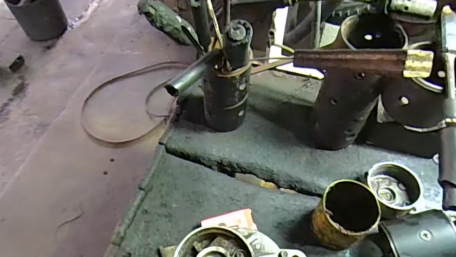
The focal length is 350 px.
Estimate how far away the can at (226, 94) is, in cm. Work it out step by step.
Edges: (228, 72), (228, 131)
Physical size ≈ 10.3 cm
Size in pixels = 131 − 72 = 59 px
Depth = focal length × physical size / size in pixels = 350 × 10.3 / 59 = 61.1 cm
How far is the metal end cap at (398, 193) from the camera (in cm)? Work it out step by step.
Edges: (381, 162), (405, 214)
Physical size ≈ 9.4 cm
Size in pixels = √((405 − 381)² + (214 − 162)²) = 57 px
Depth = focal length × physical size / size in pixels = 350 × 9.4 / 57 = 57.7 cm
